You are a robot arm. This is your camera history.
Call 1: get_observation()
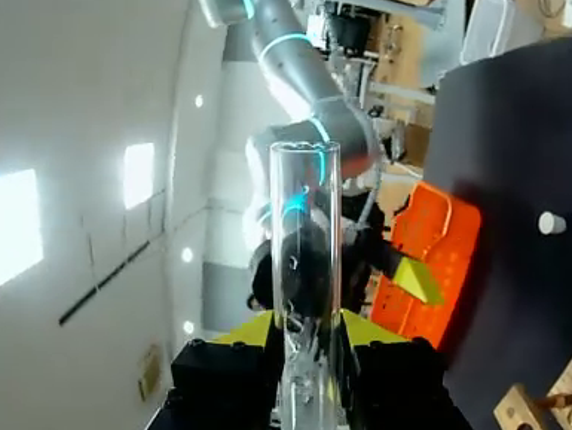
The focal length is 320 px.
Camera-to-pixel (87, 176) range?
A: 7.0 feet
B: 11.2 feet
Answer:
A
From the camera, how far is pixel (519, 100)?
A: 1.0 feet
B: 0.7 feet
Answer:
A
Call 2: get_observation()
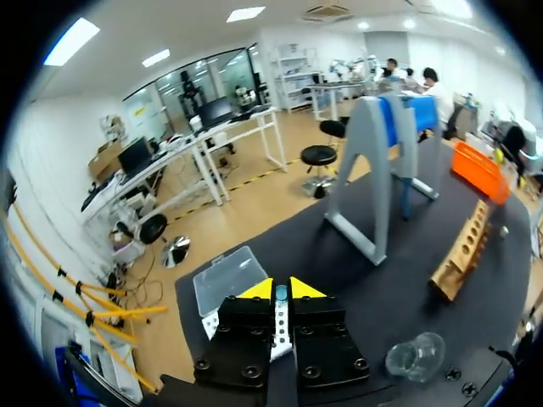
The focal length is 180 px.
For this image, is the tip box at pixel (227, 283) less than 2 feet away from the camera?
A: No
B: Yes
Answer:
B
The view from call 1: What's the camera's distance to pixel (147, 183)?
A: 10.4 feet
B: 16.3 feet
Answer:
A
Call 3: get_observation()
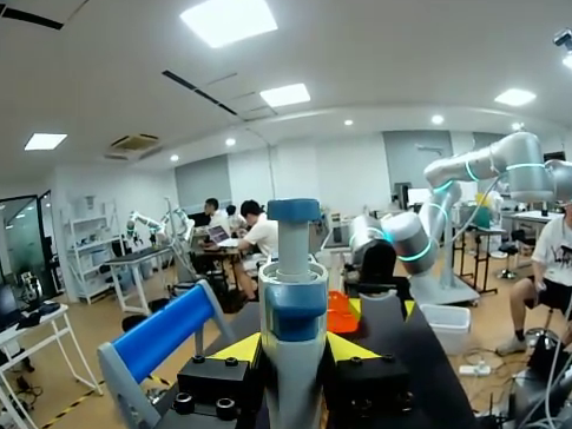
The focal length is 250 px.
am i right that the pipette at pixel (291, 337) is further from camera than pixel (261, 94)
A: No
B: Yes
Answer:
A
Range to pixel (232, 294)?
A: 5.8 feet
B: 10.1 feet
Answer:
B
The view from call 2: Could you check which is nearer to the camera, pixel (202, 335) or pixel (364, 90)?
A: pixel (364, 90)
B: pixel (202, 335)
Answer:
B
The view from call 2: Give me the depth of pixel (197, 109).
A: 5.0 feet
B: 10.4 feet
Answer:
A
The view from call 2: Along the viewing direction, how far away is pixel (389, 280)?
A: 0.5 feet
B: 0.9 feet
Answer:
B
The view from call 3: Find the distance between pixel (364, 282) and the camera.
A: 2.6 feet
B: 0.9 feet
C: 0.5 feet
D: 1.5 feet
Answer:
D
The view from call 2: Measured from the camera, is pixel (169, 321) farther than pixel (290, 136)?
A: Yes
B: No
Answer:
B
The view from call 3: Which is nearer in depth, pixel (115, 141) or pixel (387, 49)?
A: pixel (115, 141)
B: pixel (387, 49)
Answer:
B
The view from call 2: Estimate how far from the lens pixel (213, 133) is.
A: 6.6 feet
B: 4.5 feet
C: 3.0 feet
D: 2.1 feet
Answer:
B
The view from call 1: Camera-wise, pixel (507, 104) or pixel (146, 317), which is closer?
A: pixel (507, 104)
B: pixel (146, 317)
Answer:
A
